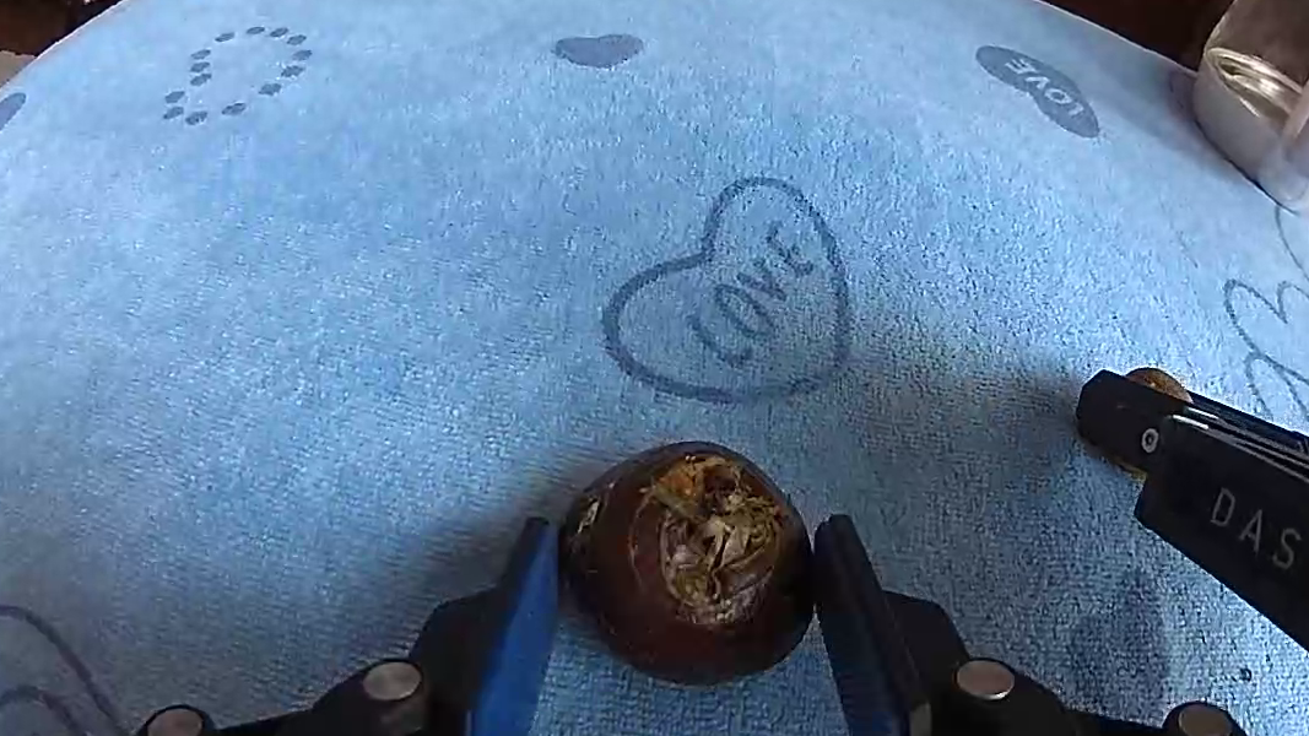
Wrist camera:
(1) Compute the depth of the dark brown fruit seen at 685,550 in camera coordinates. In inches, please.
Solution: 4.3 in
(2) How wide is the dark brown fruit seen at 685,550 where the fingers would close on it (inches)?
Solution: 1.4 in
